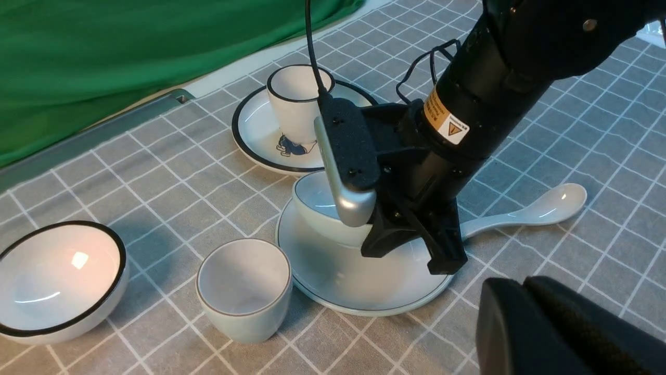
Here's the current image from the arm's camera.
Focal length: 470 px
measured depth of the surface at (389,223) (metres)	0.336
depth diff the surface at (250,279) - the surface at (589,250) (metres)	-0.066
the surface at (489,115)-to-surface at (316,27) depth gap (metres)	0.509
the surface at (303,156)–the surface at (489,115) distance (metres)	0.313
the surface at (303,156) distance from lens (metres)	0.561
